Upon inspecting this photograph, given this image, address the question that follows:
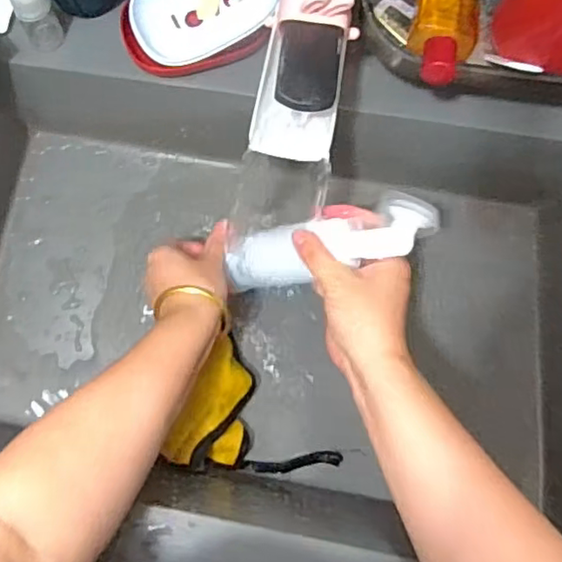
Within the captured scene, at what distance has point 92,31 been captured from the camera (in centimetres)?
47.6

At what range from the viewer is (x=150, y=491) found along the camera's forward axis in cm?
47.9

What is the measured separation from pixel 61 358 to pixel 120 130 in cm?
23.1

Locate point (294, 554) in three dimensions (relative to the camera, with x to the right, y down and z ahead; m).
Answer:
(0.003, 0.170, 0.439)

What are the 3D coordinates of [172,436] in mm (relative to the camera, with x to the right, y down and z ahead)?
(-91, 117, 497)

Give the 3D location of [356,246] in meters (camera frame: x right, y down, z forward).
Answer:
(0.051, -0.030, 0.443)

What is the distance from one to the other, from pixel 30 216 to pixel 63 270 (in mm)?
65

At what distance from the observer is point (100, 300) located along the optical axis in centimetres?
56.5

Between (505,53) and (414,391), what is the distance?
23.1 centimetres

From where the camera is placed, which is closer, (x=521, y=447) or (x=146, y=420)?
(x=146, y=420)

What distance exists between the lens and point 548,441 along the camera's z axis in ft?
1.898

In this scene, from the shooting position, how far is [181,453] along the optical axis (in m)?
0.496

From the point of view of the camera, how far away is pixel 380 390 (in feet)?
1.320

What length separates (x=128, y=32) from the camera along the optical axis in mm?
457

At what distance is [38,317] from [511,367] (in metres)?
0.434

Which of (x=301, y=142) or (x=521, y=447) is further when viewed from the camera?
(x=521, y=447)

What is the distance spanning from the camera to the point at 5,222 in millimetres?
550

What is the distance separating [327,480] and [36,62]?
0.528m

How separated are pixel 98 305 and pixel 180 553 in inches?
9.10

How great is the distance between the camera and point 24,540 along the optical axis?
0.974 ft

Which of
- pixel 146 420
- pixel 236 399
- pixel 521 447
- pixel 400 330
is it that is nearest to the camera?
pixel 146 420

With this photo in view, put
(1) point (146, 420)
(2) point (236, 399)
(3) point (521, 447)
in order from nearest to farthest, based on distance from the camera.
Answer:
(1) point (146, 420), (2) point (236, 399), (3) point (521, 447)

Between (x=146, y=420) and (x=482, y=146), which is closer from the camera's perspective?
(x=146, y=420)
